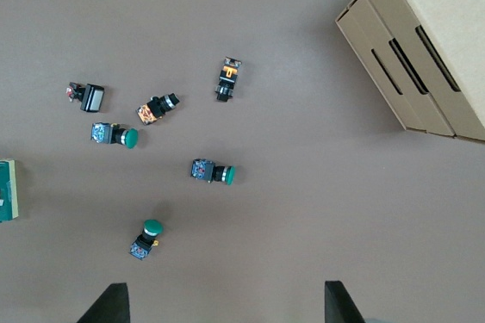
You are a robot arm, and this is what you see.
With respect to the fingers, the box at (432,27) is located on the right.
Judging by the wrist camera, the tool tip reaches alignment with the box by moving up.
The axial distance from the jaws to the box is 21.5 cm.
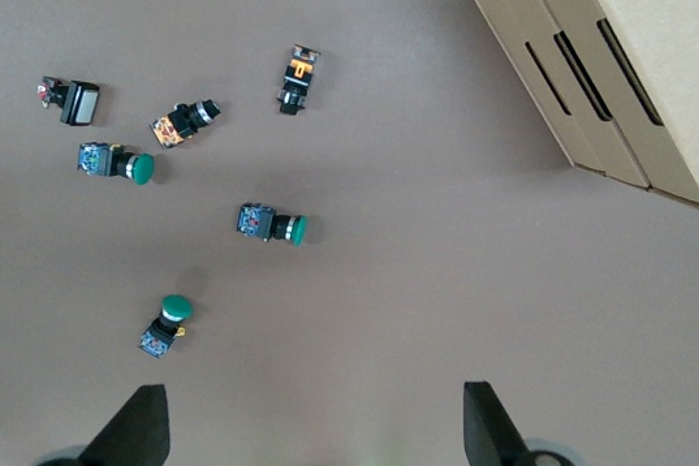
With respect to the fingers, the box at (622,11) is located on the right.
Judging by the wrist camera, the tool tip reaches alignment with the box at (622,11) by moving up.
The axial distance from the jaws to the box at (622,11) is 18.9 cm.
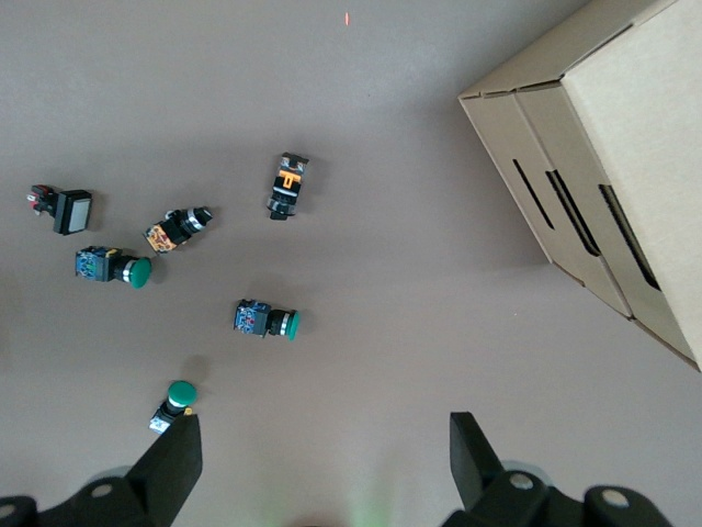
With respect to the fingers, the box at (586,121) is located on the right.
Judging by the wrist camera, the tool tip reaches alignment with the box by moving up.
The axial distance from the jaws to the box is 9.8 cm.
